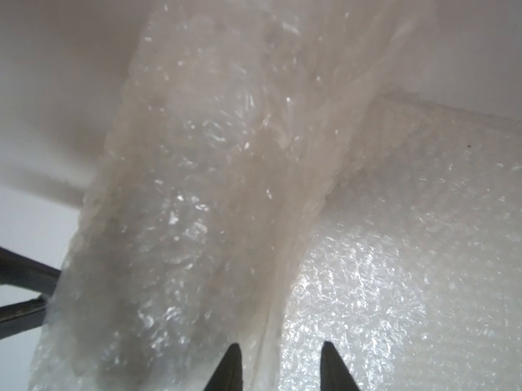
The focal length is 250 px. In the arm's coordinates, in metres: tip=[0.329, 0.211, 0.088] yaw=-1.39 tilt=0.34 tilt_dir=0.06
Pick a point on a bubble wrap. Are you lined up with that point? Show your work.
Bubble wrap: pixel (455, 265)
Spot straight below the gripper: (272, 283)
Error right in the picture ≈ 0.124 m
Error up in the picture ≈ 0.013 m
Picture right, in the arm's axes = (cos(yaw), sin(yaw)) = (cos(-1.39), sin(-1.39)) = (0.180, -0.984)
Picture up, in the arm's axes = (-sin(yaw), cos(yaw)) = (0.984, 0.180)
Move = error right · picture right + error up · picture up = 0.124 · (0.180, -0.984) + 0.013 · (0.984, 0.180) = (0.035, -0.120) m
New position = tip + move = (0.329, 0.211) + (0.035, -0.120) = (0.364, 0.091) m
Distance to move = √(0.035² + (-0.120)²) = 0.125 m
Lined up (within 0.02 m)? 0.125 ≥ 0.02, so no
